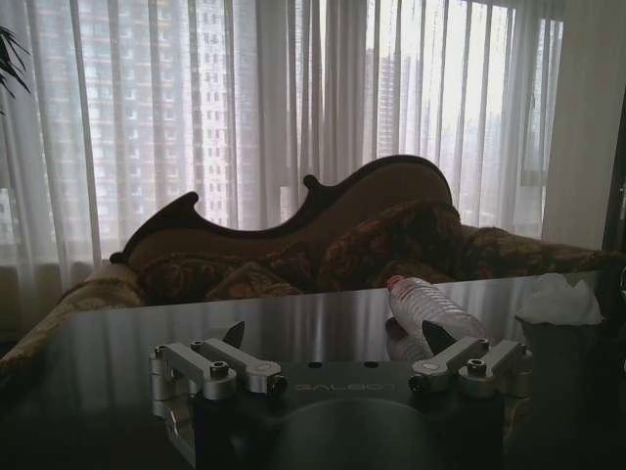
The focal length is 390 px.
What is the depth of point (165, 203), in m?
2.196
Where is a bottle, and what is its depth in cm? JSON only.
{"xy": [416, 301], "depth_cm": 44.0}
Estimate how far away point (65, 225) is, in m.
2.075
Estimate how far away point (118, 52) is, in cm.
201.3
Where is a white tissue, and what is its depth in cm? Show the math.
Pixel: (555, 303)
Edges: (558, 324), (562, 277)
Span in pixels = sqrt((562 - 558)^2 + (324 - 277)^2) = 47 px
Physical span: about 6.4 cm
Depth = focal length * physical span / span in pixels = 390 * 6.4 / 47 = 53.1 cm
